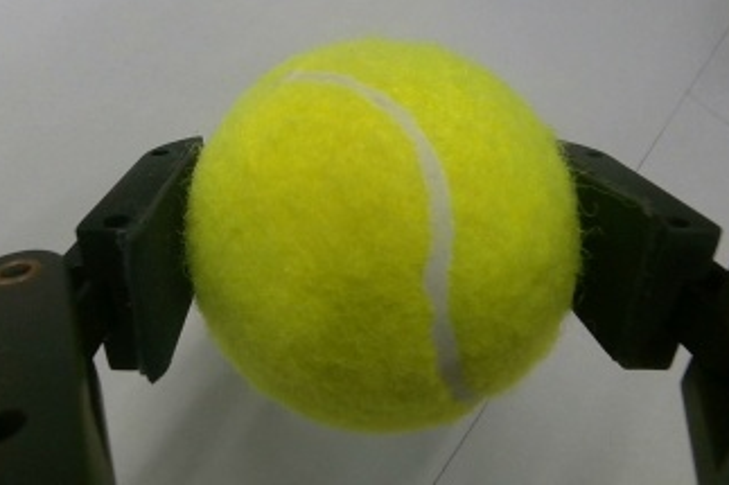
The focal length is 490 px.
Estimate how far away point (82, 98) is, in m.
0.16
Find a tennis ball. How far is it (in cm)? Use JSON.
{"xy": [382, 240], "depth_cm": 7.1}
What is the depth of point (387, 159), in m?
0.07
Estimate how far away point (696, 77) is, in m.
0.19
